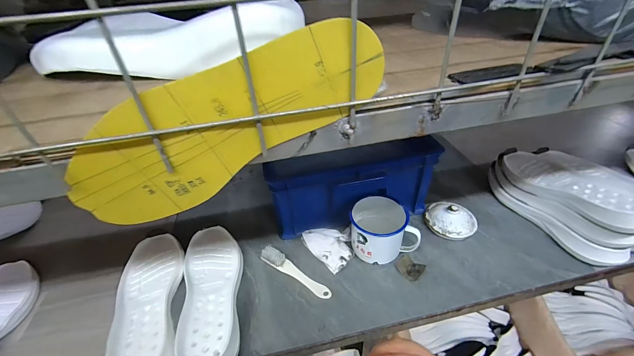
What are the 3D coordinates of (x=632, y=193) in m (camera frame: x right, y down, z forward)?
(0.566, 0.028, 0.502)

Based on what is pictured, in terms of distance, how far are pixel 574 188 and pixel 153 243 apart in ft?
2.814

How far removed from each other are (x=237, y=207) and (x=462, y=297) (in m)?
0.582

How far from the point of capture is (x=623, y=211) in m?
0.467

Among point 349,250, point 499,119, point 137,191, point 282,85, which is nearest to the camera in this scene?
point 282,85

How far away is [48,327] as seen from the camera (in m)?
0.509

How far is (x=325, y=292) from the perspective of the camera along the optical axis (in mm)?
503

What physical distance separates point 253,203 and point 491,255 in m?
0.590

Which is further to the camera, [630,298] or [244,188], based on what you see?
[630,298]

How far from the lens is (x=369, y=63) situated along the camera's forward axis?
18.5 centimetres

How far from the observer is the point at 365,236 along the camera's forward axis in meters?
0.503

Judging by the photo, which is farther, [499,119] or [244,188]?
[244,188]

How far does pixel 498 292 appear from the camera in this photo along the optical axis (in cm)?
48.9

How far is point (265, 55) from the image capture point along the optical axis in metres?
0.170

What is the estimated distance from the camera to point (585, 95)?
0.792 ft

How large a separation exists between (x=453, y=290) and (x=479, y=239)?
0.140 metres

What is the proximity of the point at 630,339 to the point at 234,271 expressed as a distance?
1.269 m

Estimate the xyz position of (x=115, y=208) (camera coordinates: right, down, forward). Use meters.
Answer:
(-0.155, 0.023, 0.215)

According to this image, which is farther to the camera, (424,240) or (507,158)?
(507,158)

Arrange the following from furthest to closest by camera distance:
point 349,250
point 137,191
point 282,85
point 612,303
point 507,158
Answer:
point 612,303
point 507,158
point 349,250
point 137,191
point 282,85

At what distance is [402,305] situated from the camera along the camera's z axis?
1.577 feet

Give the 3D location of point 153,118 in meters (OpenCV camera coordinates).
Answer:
(-0.103, -0.038, 0.177)

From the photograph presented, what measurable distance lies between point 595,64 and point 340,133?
0.212 metres
